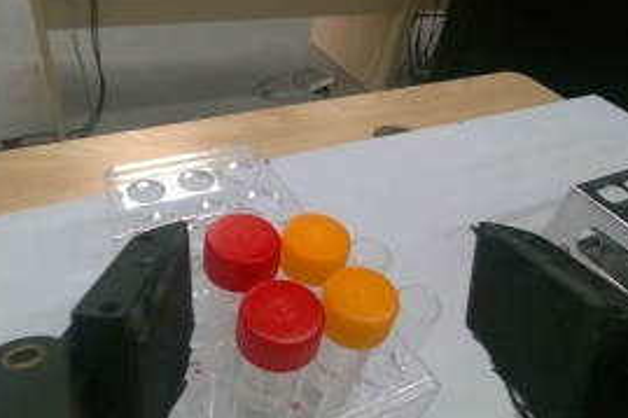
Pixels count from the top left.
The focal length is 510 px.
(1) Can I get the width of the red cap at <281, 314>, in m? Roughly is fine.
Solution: About 0.02 m across.
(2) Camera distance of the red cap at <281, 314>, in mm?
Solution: About 119 mm.
